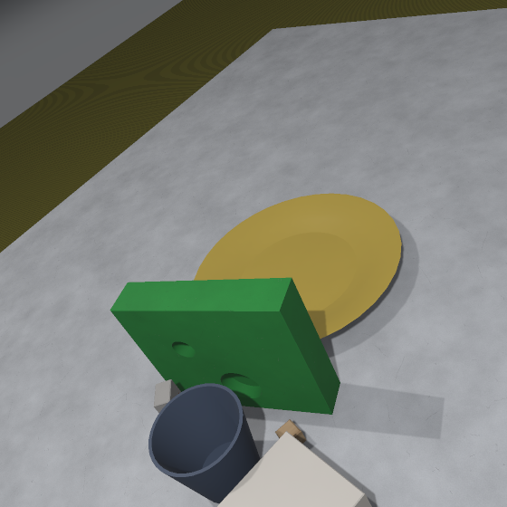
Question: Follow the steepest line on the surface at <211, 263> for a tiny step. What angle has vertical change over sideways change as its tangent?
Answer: 22°

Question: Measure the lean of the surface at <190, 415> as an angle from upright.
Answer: 10°

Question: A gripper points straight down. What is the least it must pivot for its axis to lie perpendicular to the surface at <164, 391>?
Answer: 0°

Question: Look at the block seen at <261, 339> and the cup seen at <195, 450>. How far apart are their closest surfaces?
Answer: 0.9 in

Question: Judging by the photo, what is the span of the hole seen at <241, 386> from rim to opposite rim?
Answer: 1.6 in

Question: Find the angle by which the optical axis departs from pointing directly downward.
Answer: 53°

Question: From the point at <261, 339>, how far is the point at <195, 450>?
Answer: 5.4 in

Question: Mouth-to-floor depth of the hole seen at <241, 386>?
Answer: 0.6 in

